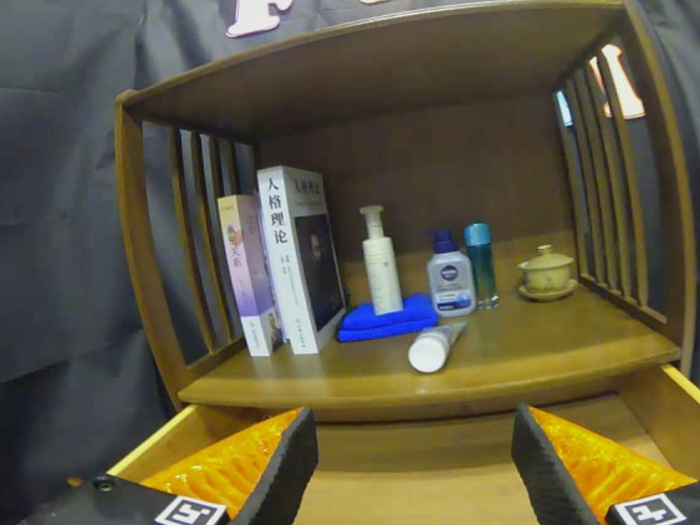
range to the blue cap at <445, 241>	50 cm
closer to camera (the white pump bottle at <381, 263> vs the pulled-out wooden drawer at <424, 487>)	The pulled-out wooden drawer
which farther the spot at <141, 346> vs the spot at <478, 470>	The spot at <141, 346>
the spot at <91, 233> to the saucer at <550, 295> depth separation	41 cm
the spot at <152, 409> z-depth	86 cm
